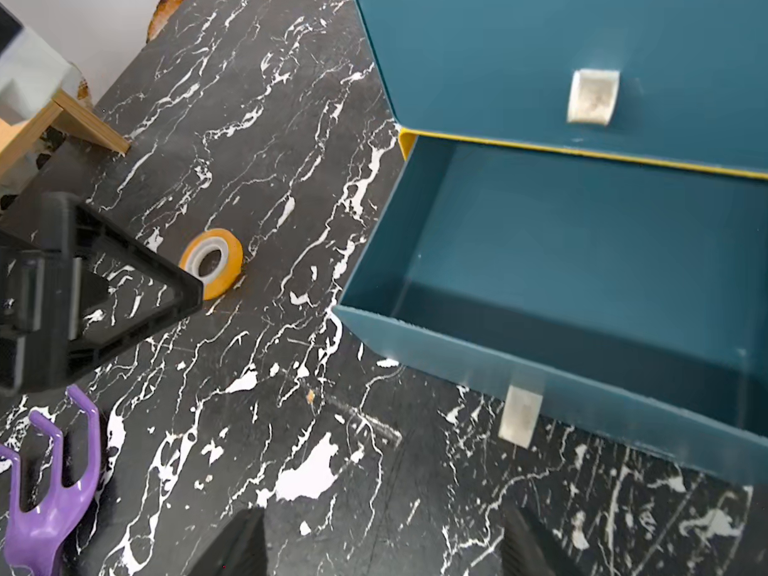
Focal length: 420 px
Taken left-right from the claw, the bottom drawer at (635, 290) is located 133 millimetres right.
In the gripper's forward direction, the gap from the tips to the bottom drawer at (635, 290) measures 141 millimetres.
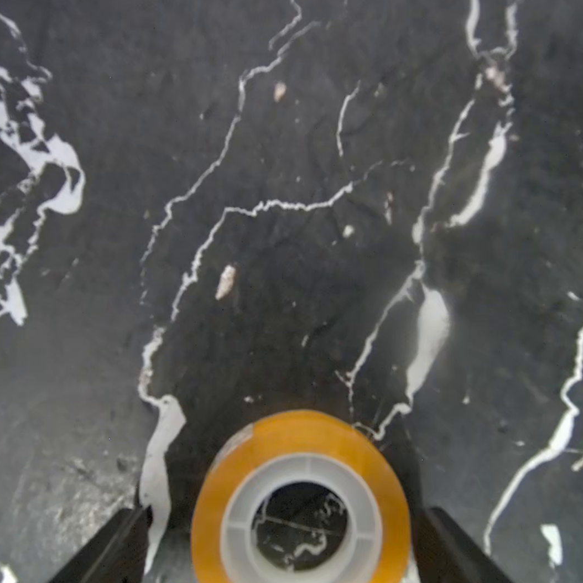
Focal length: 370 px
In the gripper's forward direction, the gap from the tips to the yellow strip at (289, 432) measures 6 millimetres.
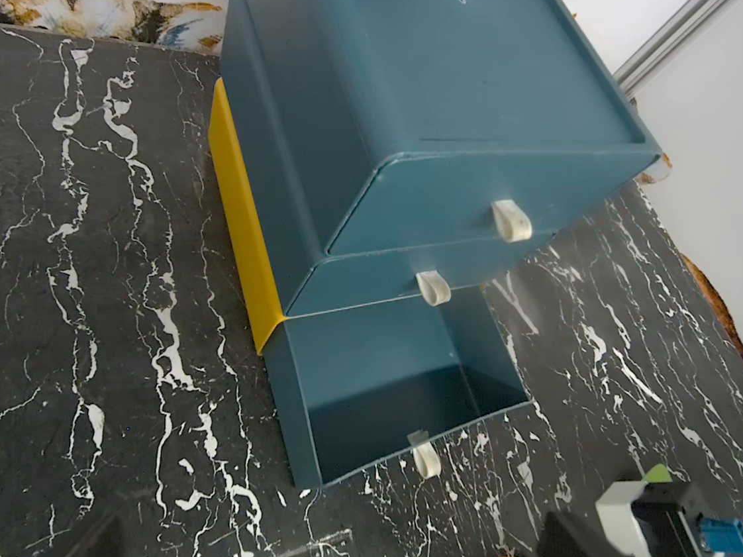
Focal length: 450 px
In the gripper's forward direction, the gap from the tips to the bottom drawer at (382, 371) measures 243 millimetres.
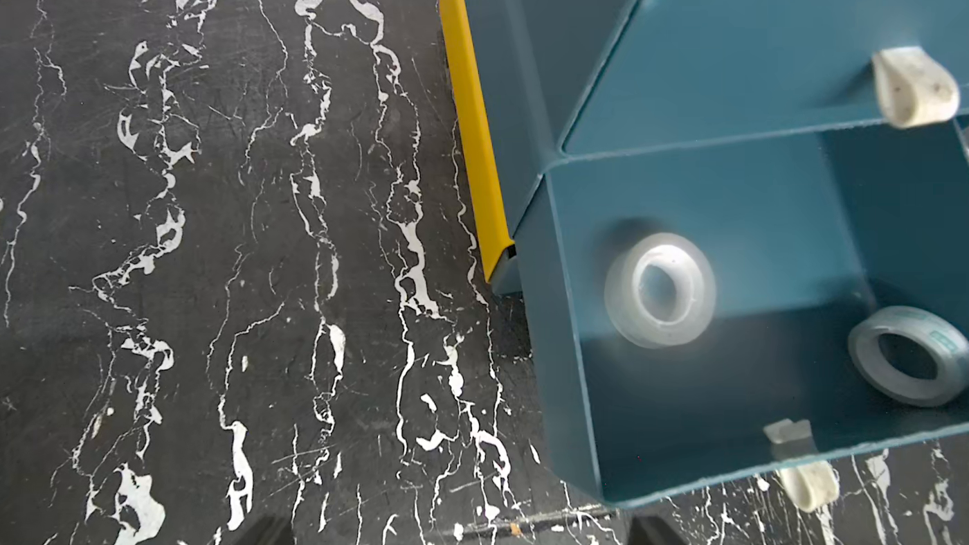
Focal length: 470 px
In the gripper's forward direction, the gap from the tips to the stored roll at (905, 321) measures 110 millimetres.
